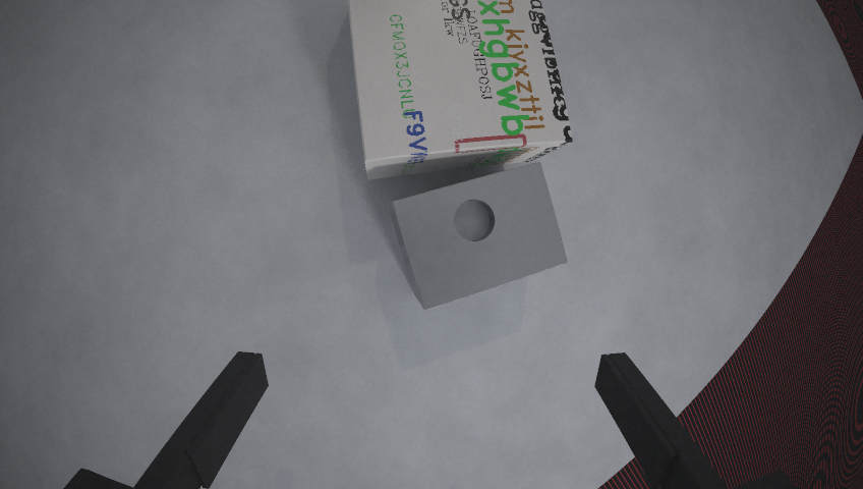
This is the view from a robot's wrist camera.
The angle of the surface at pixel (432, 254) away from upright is 90 deg.
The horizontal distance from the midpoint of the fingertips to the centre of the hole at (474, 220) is 0.05 m.
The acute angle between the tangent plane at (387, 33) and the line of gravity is 90 deg.
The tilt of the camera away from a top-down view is 8 deg.
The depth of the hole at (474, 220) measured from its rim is 0.01 m.
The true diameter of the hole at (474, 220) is 0.02 m.
